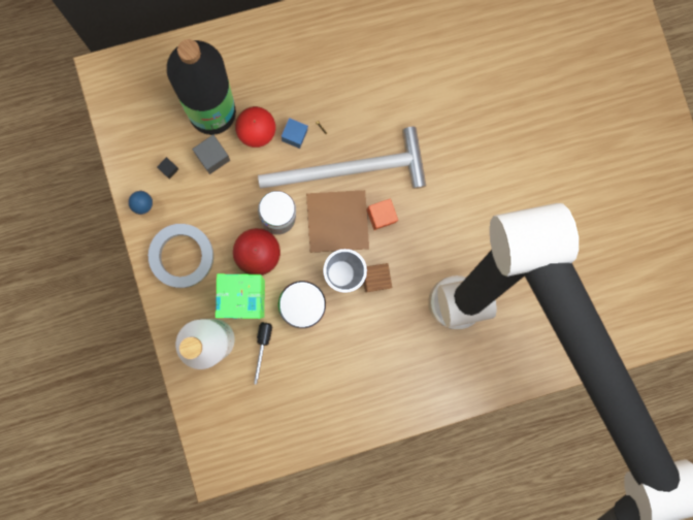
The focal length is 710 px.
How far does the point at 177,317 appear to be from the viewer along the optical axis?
1.27 m

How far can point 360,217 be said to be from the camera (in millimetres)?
1302

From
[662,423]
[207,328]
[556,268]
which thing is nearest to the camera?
[556,268]

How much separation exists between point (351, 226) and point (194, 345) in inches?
16.90

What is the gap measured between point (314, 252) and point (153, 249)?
28.7cm

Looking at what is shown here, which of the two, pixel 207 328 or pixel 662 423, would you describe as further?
pixel 662 423

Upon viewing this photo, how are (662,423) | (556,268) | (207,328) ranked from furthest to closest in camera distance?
(662,423)
(207,328)
(556,268)

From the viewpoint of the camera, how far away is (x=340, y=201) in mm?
1301

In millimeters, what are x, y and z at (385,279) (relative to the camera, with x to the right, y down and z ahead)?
(68, 34, 1261)

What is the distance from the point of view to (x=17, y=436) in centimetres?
199.3

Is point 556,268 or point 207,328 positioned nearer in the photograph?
point 556,268

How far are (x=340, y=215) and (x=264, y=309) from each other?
21.9cm

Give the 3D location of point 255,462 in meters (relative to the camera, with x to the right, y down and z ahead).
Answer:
(-0.162, 0.360, 1.264)

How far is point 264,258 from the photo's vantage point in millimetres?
1218

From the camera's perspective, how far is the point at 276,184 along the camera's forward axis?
1283 millimetres

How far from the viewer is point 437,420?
1295 millimetres

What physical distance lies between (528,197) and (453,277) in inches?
8.43

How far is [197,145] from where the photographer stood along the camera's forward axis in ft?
4.10

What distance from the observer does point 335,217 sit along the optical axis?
129.8cm

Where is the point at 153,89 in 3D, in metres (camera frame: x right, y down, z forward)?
(-0.355, -0.314, 1.298)

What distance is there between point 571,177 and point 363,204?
39.4 cm

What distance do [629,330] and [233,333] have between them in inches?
28.51
